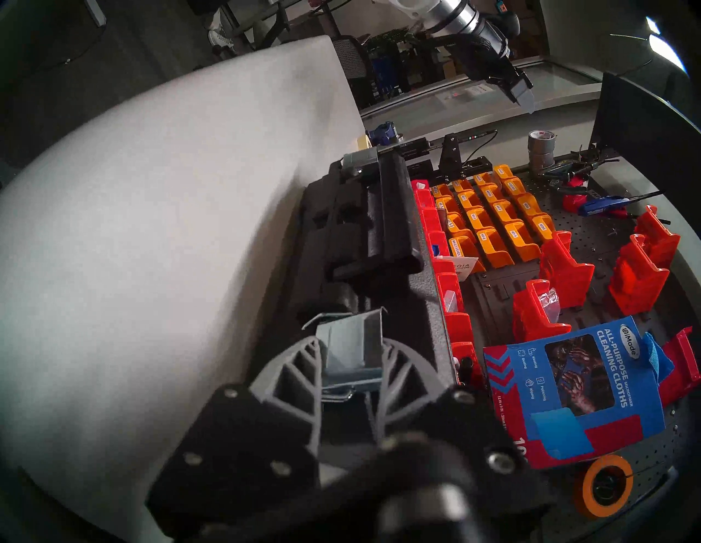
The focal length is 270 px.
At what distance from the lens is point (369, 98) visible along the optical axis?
2629 millimetres

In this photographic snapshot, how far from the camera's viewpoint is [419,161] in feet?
3.168

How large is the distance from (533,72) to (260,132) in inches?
94.82

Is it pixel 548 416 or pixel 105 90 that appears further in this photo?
pixel 105 90

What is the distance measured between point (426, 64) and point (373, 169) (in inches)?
178.12

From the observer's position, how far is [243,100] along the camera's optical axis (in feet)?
0.698

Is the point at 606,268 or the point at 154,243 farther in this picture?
the point at 606,268

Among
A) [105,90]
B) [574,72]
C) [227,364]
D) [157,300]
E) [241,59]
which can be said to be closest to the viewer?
[157,300]

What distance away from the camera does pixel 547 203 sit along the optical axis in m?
0.773

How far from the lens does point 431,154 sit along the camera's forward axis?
942 millimetres

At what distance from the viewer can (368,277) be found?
163 mm

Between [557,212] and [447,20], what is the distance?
2.286ft

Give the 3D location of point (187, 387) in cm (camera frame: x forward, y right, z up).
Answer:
(11.3, -7.2, -5.4)

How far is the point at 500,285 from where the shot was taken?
26.09 inches

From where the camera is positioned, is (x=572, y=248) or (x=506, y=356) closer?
(x=506, y=356)

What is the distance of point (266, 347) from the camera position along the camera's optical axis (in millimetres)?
164

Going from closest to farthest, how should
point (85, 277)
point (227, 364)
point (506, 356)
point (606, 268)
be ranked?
point (85, 277) < point (227, 364) < point (506, 356) < point (606, 268)

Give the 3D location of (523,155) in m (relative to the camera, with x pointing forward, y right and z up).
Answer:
(1.162, 0.848, 0.544)

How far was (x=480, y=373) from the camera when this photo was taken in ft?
1.355

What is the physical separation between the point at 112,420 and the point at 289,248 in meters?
0.173

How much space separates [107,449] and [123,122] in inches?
5.53

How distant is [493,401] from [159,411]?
15.66 inches

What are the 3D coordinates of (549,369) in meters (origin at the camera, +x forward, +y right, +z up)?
(0.332, 0.285, -0.141)
